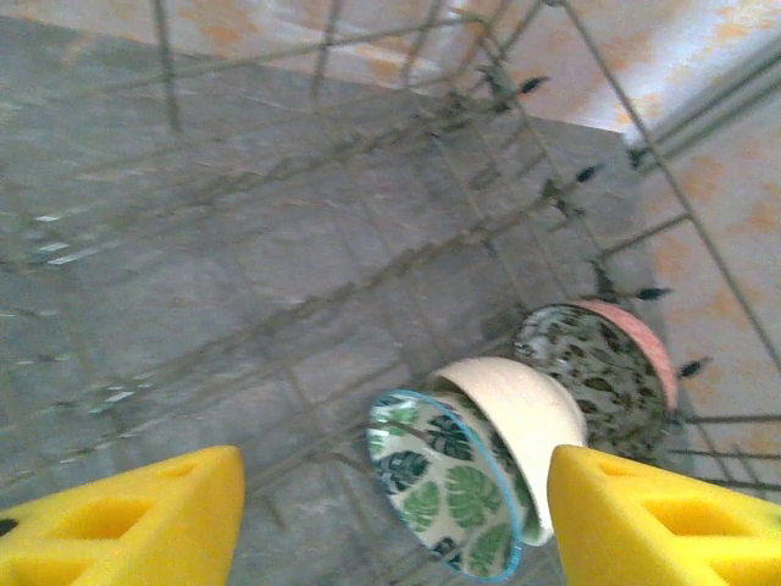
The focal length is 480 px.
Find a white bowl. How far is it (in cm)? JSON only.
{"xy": [532, 412], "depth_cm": 25.7}
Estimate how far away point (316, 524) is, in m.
0.33
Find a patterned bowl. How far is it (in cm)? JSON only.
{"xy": [570, 341], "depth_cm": 37.5}
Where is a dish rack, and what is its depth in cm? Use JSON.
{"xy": [250, 247], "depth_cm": 37.5}
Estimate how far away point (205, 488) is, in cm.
7.6
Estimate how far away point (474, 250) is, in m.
0.44
